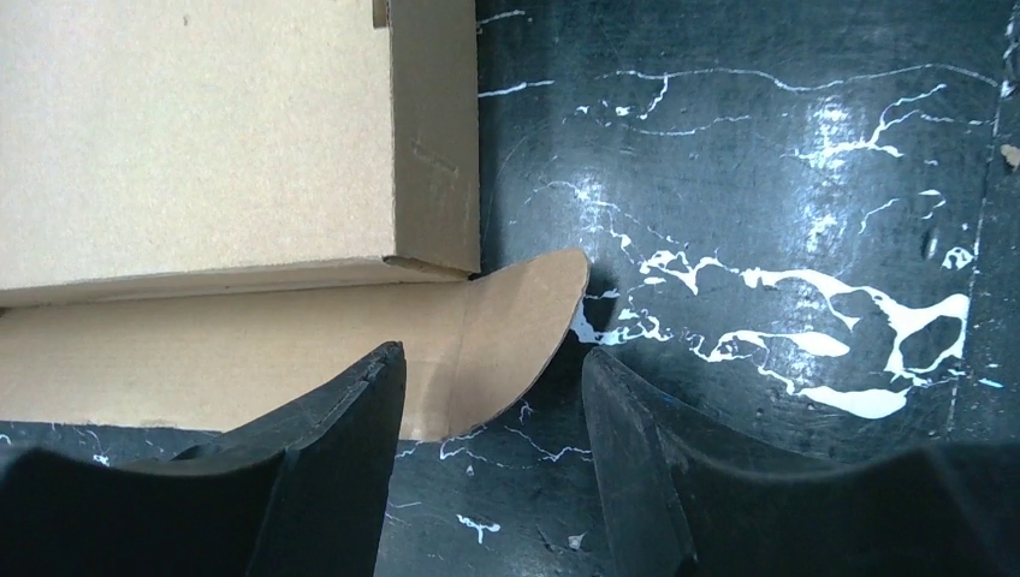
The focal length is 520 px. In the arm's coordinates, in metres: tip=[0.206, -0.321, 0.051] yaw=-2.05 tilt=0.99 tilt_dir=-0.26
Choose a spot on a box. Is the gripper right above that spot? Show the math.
Box: at (193, 134)
Where the gripper would land: (500, 354)
Error right in the picture ≈ -0.084 m
Error up in the picture ≈ 0.064 m
Picture right, in the arm's axes = (cos(yaw), sin(yaw)) = (cos(-2.05), sin(-2.05)) = (-0.461, -0.887)
Picture up, in the arm's axes = (-sin(yaw), cos(yaw)) = (0.887, -0.461)
Move = error right × picture right + error up × picture up = -0.084 × (-0.461, -0.887) + 0.064 × (0.887, -0.461) = (0.095, 0.045) m
Target = tip + move = (0.206, -0.321) + (0.095, 0.045) = (0.301, -0.276) m
Length of the move = √(0.095² + 0.045²) = 0.105 m
Lined up (within 0.02 m)? 0.105 ≥ 0.02, so no
